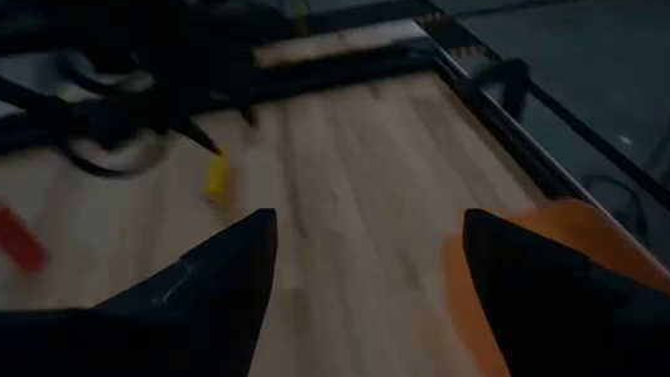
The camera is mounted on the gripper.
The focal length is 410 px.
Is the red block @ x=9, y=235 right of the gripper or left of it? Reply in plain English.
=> To center on the red block @ x=9, y=235, the arm must translate left.
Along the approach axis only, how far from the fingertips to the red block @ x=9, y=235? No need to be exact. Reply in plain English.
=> The gripper's remaining advance to be level with the red block @ x=9, y=235 is 22 centimeters.
